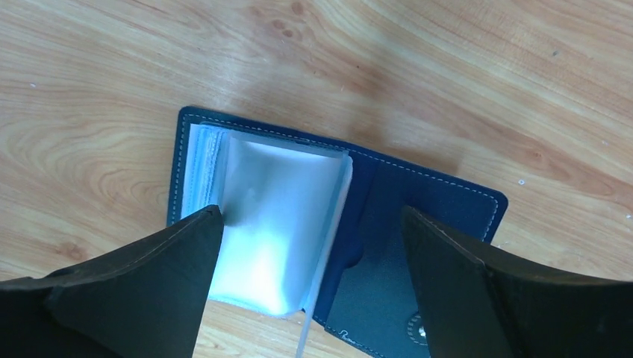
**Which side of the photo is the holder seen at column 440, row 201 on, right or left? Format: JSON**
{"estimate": "right"}

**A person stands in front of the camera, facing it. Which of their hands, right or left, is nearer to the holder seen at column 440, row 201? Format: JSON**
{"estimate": "left"}

